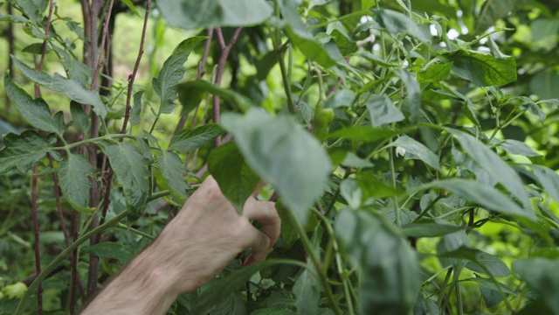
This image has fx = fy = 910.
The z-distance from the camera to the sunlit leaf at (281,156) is 60.7 centimeters.
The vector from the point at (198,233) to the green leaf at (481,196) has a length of 31.9 centimeters.
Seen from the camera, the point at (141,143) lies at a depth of 93.5 centimeters.
